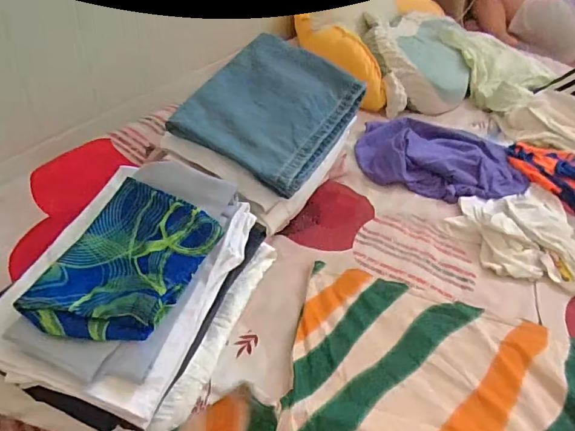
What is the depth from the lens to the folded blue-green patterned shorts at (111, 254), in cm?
55.8
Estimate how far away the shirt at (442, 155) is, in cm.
103.0
